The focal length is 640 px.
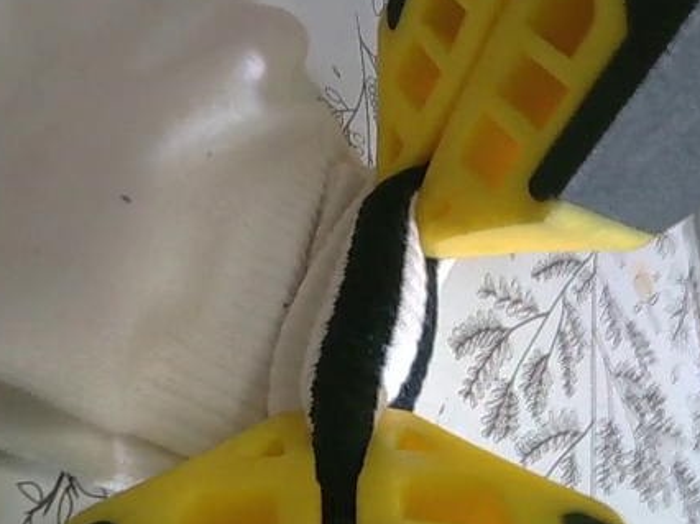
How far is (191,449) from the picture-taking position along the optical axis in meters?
0.102

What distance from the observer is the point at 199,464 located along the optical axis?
78 millimetres

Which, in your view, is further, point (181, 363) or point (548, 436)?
point (548, 436)

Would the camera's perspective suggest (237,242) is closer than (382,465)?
No

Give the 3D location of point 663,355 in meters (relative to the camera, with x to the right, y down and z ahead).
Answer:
(0.097, 0.029, 0.205)

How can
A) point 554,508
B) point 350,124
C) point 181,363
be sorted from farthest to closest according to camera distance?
point 350,124 → point 181,363 → point 554,508

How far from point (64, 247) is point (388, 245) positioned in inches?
2.02

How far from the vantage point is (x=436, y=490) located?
73 mm

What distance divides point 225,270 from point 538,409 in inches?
3.46

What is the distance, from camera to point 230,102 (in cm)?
12.5

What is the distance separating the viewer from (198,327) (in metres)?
0.108

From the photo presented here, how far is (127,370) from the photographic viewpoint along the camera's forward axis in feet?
0.321

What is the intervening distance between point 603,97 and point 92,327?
7.8 cm

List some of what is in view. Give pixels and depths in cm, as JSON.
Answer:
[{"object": "cream sock", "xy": [43, 147], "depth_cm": 10.0}]

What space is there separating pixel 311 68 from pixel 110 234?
0.064 m

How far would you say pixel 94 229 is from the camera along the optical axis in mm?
101

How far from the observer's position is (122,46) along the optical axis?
0.113 meters

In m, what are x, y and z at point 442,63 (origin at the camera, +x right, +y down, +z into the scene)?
(0.015, -0.033, 0.103)
